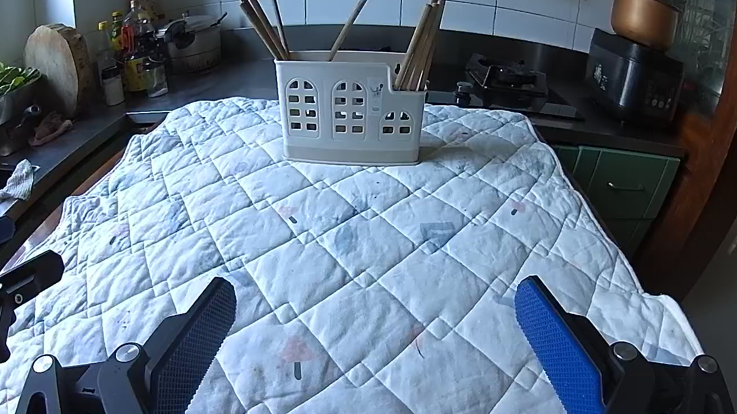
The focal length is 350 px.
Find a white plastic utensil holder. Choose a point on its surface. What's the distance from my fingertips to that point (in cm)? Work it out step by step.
Where the fingertips would meet: pixel (375, 278), depth ≈ 12.9 cm
White plastic utensil holder: pixel (340, 108), depth ≈ 43.4 cm
Ahead = object depth − fingertip depth = 43.4 − 12.9 = 30.5 cm
Right of the fingertips ≈ -4.1 cm
Down from the fingertips ≈ -13.1 cm
Distance = √(ahead² + right² + down²) = √(30.5² + (-4.1)² + (-13.1)²) = 33.4 cm
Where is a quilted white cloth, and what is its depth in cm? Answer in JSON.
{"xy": [375, 387], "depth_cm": 21.2}
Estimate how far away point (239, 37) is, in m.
1.106
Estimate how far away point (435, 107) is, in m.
0.672
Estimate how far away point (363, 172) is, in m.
0.462
